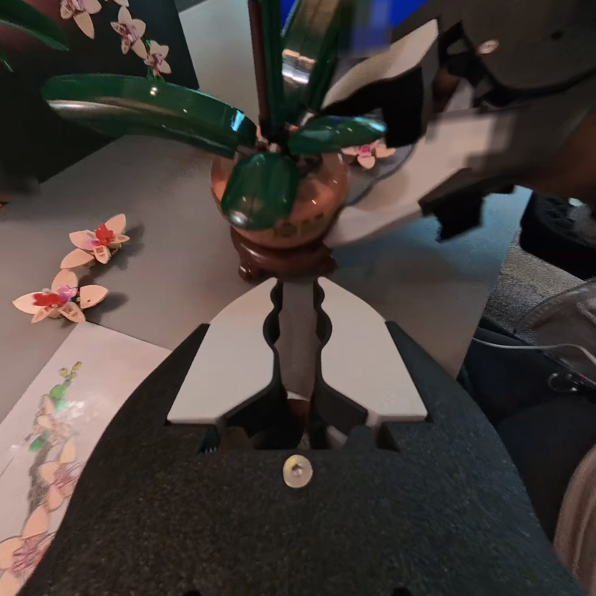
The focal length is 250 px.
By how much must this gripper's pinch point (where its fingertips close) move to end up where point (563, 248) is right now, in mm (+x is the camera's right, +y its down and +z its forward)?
(289, -45, 128)

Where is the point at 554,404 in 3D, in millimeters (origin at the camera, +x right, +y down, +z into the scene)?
(239, 99, 233)

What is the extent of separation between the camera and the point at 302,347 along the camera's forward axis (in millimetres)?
169

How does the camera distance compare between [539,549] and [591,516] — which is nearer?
[539,549]

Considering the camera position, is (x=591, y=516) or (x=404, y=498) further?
(x=591, y=516)

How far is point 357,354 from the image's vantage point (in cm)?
8.0

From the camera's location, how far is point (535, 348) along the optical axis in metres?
0.273

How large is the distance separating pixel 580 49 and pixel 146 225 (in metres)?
0.265

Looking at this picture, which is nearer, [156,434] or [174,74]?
[156,434]

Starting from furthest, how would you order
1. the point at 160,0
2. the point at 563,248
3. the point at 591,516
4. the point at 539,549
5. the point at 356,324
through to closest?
the point at 563,248 → the point at 160,0 → the point at 591,516 → the point at 356,324 → the point at 539,549

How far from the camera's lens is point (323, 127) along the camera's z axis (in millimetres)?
102

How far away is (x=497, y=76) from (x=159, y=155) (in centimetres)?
27.3

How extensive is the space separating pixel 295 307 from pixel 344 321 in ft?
0.290

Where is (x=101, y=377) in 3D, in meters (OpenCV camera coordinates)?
(-0.125, 0.051, 0.159)

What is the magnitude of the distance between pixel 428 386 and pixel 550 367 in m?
0.308

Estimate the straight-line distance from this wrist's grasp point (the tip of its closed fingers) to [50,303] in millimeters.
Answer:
160

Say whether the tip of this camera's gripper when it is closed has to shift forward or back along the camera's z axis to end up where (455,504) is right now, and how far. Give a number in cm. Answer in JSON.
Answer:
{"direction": "back", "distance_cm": 9.9}

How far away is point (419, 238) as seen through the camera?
21.0cm

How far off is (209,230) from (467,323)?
212 millimetres

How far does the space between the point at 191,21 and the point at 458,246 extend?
523 millimetres

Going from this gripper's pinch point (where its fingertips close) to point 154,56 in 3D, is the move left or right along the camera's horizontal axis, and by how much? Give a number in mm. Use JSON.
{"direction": "left", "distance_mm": 143}

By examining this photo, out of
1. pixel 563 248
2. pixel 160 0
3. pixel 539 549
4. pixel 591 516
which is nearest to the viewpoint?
pixel 539 549

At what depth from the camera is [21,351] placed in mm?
166

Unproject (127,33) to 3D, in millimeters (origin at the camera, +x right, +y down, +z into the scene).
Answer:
(-153, -237, 224)

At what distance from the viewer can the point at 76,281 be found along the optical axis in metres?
0.177

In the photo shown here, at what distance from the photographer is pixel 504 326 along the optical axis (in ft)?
3.023

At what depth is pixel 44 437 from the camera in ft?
0.473
